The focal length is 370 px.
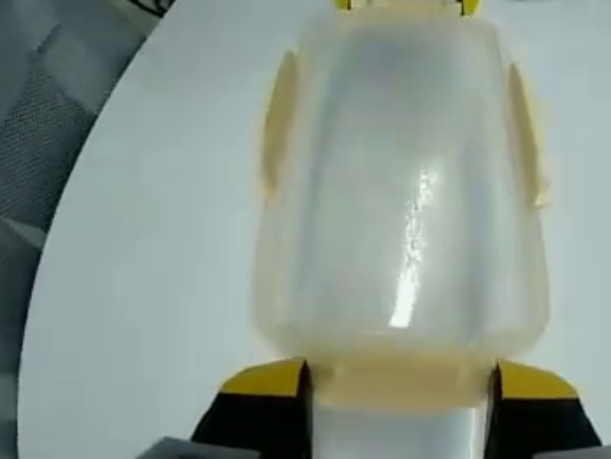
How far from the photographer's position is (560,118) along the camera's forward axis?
0.723 feet

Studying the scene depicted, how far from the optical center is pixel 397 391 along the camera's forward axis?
10.9 centimetres

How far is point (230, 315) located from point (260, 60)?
192 mm

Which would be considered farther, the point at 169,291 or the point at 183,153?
the point at 183,153

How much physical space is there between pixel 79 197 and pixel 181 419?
7.16 inches

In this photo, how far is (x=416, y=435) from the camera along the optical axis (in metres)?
0.181

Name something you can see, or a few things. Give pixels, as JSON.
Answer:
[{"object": "container", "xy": [401, 182]}]

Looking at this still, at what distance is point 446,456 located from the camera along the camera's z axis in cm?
17.4

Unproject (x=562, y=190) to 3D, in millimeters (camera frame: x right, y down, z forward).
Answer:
(172, -22, 205)

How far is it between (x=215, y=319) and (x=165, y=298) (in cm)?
3.7

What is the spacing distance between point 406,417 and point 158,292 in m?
0.168

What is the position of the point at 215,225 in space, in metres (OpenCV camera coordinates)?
(-0.059, -0.001, 0.236)

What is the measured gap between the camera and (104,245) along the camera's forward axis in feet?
0.806

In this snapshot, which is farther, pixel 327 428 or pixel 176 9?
pixel 176 9

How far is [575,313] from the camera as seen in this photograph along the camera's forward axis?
7.17 inches

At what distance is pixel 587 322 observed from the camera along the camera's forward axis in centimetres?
17.9

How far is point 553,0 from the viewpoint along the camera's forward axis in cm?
25.9

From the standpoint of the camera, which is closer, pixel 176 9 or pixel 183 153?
pixel 183 153
